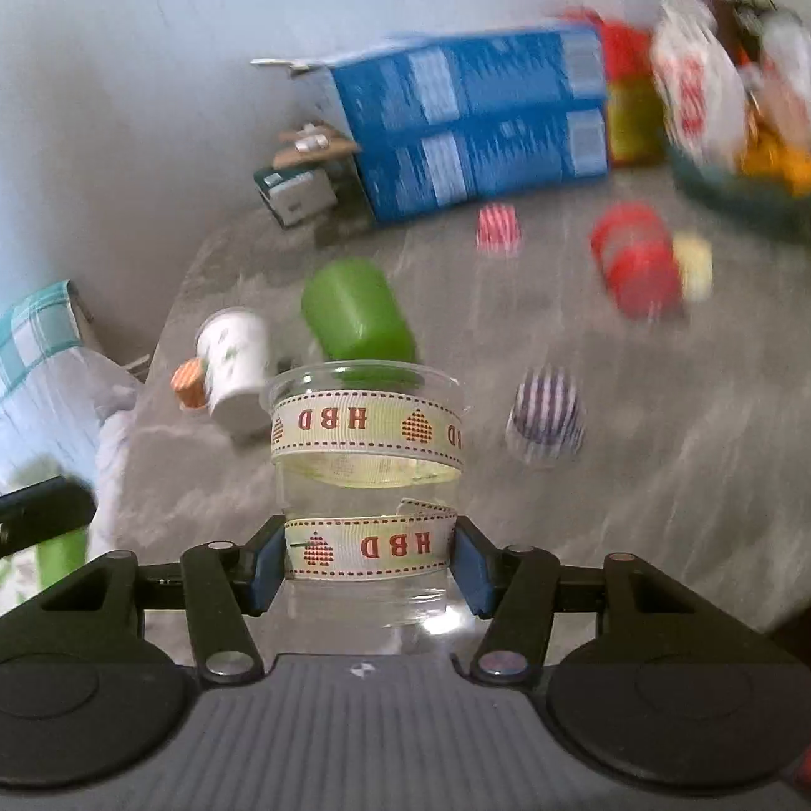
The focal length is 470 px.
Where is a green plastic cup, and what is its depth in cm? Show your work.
Position in the image: (352, 314)
Edges: (316, 338), (395, 301)
Size in pixels = √((395 − 316)² + (338 − 301)²) = 87 px
Physical size ≈ 6.4 cm
Depth = focal length × physical size ÷ size in pixels = 470 × 6.4 ÷ 87 = 34.6 cm
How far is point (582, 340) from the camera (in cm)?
31.9
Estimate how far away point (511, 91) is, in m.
0.400
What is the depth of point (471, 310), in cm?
37.8
